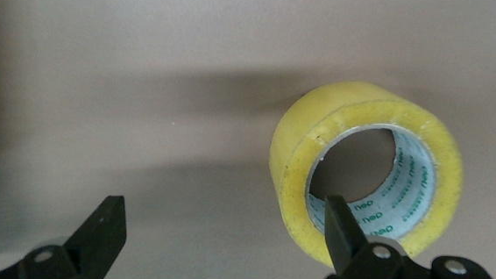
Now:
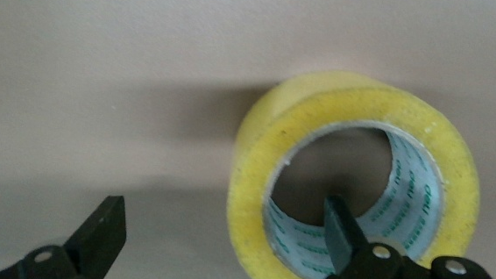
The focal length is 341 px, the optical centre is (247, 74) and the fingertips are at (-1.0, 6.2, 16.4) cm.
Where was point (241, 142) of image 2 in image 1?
[285, 141]
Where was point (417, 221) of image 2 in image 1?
[418, 193]
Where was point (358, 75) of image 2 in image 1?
[369, 85]
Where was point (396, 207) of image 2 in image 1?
[401, 184]
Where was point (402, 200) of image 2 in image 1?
[405, 178]
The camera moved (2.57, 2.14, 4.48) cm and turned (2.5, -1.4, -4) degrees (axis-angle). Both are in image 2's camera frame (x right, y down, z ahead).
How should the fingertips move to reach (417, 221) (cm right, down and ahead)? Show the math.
Same point in image 1: (418, 193)
Lens distortion: small
Corrected for the turn = (418, 193) rotated by (-2.5, 1.4, 4) degrees = (422, 224)
Parallax in x = 422 - 417 = 5 px, too small to triangulate
Depth by eye ≈ 15.9 cm
Right of the camera = (x - centre x) × depth / focal length = (417 - 247) × 15.9 / 341 = 7.9 cm
Down from the camera = (y - centre y) × depth / focal length = (221 - 74) × 15.9 / 341 = 6.9 cm
From the fingertips = (right, down, depth) - fingertips = (7.9, 6.9, 15.9) - (-1.0, 6.2, 16.4) = (8.9, 0.7, -0.5) cm
Between the fingers? no
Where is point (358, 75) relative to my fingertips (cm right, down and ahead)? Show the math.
Same point in image 1: (369, 85)
Lens distortion: small
Corrected for the turn = (369, 85) rotated by (-2.5, 1.4, 4) degrees = (377, 109)
Parallax in y = 109 - 75 = 34 px
Pixels from centre = 109 - 74 = 35 px
Depth = (focal length × move down - pixels from centre × move ahead) / parallax = (341 × 2.14 - 35 × 4.48) / 34 = (729.74 - 156.8) / 34 = 572.94 / 34 = 16.9 cm
Right of the camera = (x - centre x) × depth / focal length = (358 - 247) × 16.9 / 341 = 5.5 cm
Down from the camera = (y - centre y) × depth / focal length = (75 - 74) × 16.9 / 341 = 0.0 cm
From the fingertips = (right, down, depth) - fingertips = (5.5, 0.0, 16.9) - (-1.0, 6.2, 16.4) = (6.5, -6.2, 0.5) cm
Between the fingers? no
